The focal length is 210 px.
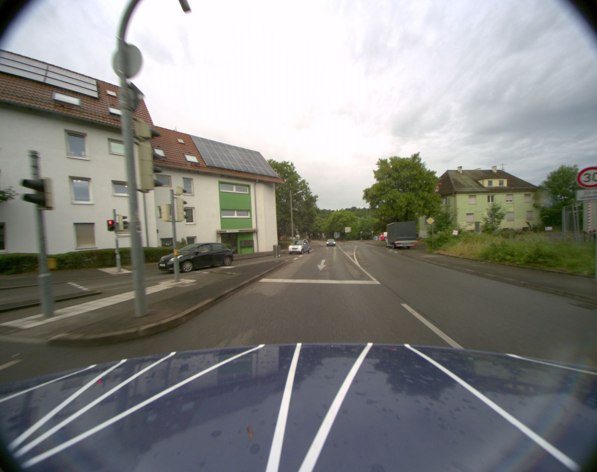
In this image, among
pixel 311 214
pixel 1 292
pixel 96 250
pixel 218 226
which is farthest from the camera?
pixel 311 214

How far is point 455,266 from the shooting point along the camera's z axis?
10067 millimetres

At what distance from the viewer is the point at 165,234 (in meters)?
18.2

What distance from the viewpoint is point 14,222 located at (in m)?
11.0

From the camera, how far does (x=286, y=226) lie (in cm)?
3883

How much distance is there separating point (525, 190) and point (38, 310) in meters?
52.6

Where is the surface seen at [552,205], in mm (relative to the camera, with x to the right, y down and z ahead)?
(37867, -4860, 31362)

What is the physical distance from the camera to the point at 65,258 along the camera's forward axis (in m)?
11.1

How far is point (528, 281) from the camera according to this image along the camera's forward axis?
6727 mm

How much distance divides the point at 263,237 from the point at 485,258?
1994 cm

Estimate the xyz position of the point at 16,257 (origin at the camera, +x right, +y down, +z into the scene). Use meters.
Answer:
(-13.36, 0.89, 9.87)

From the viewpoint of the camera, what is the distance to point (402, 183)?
32.2 meters

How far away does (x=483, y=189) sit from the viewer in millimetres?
33151

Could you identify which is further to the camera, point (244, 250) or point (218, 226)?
point (244, 250)

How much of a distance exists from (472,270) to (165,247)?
21130mm

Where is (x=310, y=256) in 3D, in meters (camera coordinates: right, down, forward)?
(0.94, 1.58, 17.90)

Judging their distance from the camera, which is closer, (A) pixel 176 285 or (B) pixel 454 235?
(A) pixel 176 285

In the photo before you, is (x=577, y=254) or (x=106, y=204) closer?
(x=577, y=254)

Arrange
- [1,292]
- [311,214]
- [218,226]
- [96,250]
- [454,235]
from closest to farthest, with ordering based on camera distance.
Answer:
[1,292] < [96,250] < [454,235] < [218,226] < [311,214]

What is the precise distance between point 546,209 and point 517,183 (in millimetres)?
6290

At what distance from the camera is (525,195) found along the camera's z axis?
34531 millimetres

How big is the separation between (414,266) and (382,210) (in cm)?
2053

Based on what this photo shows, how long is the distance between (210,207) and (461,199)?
36.4 meters
